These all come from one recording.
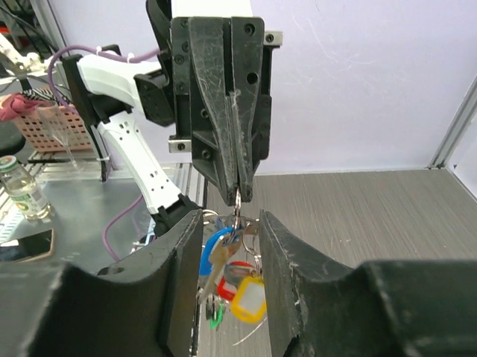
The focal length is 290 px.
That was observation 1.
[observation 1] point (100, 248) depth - 26.4 in
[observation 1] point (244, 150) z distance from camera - 6.5 in
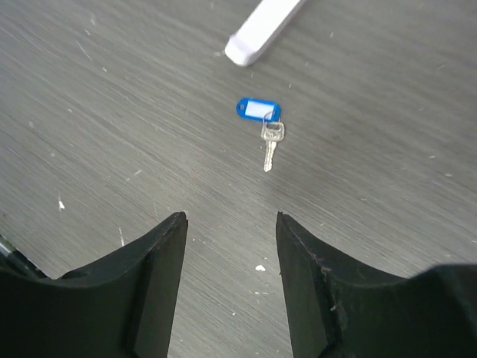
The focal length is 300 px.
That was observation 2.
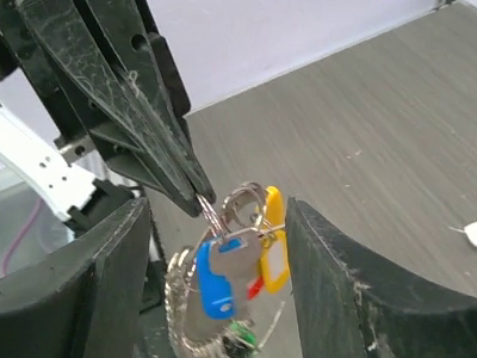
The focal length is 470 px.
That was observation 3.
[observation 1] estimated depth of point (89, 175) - 34.3 in
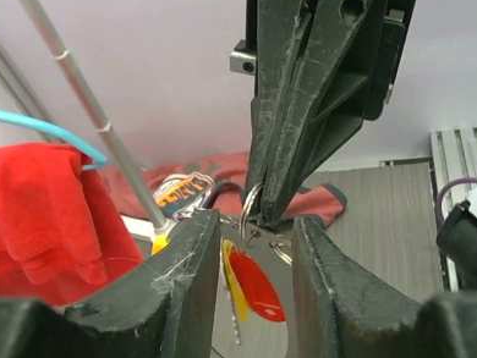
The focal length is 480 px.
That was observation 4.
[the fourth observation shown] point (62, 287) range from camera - 23.2 in
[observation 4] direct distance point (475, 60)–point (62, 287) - 26.1 in
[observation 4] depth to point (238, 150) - 37.0 in
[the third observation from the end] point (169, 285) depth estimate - 4.4 in
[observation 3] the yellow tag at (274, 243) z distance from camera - 8.9 in
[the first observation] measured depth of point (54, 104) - 30.7 in
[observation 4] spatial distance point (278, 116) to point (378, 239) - 22.9 in
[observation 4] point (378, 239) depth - 27.7 in
